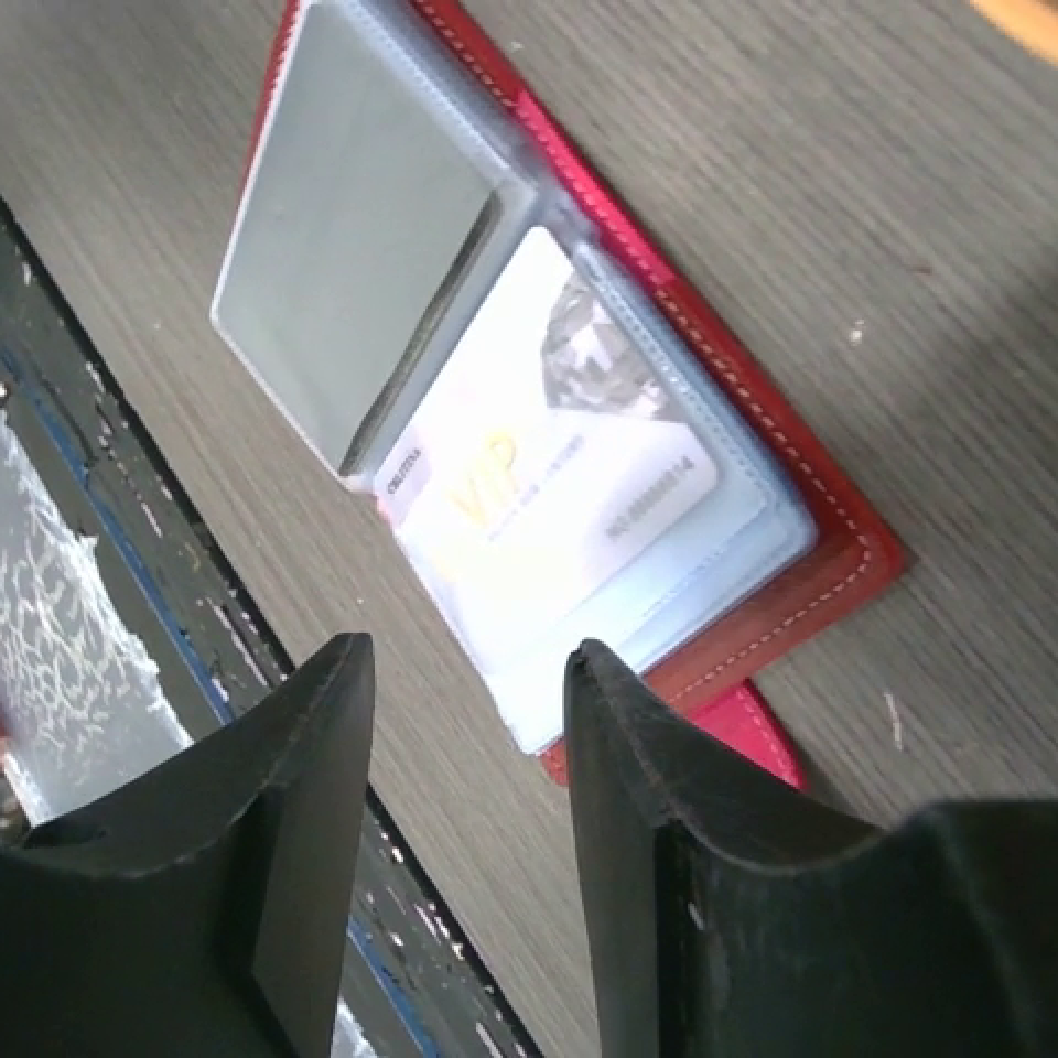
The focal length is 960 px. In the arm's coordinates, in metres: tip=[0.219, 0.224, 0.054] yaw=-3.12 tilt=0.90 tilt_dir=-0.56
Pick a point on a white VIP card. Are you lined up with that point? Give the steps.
White VIP card: at (549, 463)
Going straight down, the gripper lands at: (617, 579)
Offset right in the image ≈ -0.017 m
Offset up in the image ≈ 0.018 m
Image right, in the arm's axes = (cos(yaw), sin(yaw)) = (cos(-3.12), sin(-3.12)) = (-1.000, -0.022)
Image up, in the arm's axes = (-sin(yaw), cos(yaw)) = (0.022, -1.000)
Move = offset right * image right + offset up * image up = -0.017 * (-1.000, -0.022) + 0.018 * (0.022, -1.000) = (0.017, -0.018) m
New position = tip + move = (0.219, 0.224) + (0.017, -0.018) = (0.236, 0.206) m
Distance to move = sqrt(0.017^2 + (-0.018)^2) = 0.025 m
Lined up (within 0.02 m)? 0.025 >= 0.02, so no
